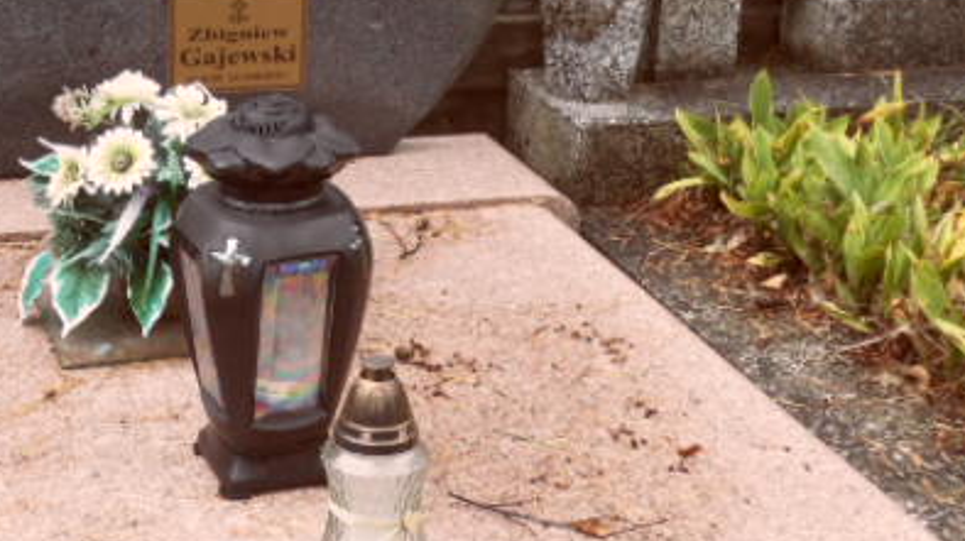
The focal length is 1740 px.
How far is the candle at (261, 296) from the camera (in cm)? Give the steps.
Edges: (255, 94), (304, 488)
Actual span ≈ 35.5 cm
Span in pixels = √((304 - 255)² + (488 - 94)²) = 397 px
Distance = focal length × actual span / span in pixels = 1740 × 35.5 / 397 = 155.6 cm
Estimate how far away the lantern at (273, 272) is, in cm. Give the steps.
Edges: (265, 94), (285, 491)
Actual span ≈ 35.5 cm
Span in pixels = √((285 - 265)² + (491 - 94)²) = 398 px
Distance = focal length × actual span / span in pixels = 1740 × 35.5 / 398 = 155.2 cm
